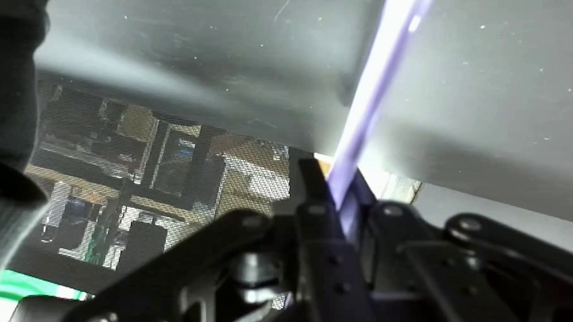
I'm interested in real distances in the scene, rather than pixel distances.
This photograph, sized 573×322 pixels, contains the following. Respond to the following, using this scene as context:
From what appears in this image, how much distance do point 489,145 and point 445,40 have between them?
172 millimetres

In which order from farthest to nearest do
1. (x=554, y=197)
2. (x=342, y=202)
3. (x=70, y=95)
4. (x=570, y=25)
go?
(x=70, y=95)
(x=554, y=197)
(x=570, y=25)
(x=342, y=202)

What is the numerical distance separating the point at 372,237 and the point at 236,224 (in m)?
0.038

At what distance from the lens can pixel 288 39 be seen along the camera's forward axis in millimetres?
298

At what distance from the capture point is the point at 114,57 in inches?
15.71

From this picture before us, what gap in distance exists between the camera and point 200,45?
1.105 ft

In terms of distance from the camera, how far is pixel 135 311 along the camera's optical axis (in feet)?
0.287

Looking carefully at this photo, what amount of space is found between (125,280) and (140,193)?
608 millimetres

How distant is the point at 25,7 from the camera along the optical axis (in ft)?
0.547

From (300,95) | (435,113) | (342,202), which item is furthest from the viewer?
(300,95)

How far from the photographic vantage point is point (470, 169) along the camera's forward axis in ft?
1.591

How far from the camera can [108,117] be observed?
24.42 inches

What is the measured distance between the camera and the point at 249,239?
4.49 inches

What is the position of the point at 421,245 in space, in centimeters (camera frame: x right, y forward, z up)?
(3.0, 10.8, -1.9)

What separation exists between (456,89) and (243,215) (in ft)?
0.783

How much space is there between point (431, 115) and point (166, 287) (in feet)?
1.028

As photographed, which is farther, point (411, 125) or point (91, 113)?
point (91, 113)

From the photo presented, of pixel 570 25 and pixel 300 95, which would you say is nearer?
pixel 570 25

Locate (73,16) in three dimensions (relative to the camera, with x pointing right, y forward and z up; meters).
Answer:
(-0.161, 0.337, 0.109)

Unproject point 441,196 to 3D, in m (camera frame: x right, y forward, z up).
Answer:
(0.194, 0.616, -0.045)

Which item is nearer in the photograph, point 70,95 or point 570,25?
point 570,25

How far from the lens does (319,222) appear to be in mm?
124

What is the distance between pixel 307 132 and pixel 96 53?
0.726ft
